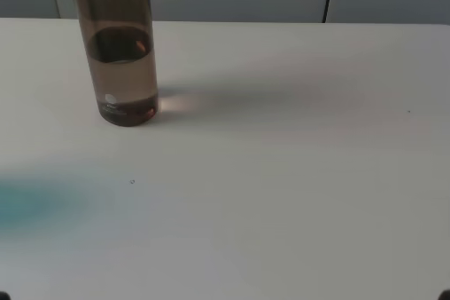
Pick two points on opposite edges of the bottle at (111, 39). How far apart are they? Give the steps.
Real size ≈ 6.1 cm
Edges: (84, 42), (152, 36)
Size in pixels = √((152 - 84)² + (42 - 36)²) = 68 px
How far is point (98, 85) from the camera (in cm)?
51.8
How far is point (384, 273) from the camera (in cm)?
43.5
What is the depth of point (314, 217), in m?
0.473
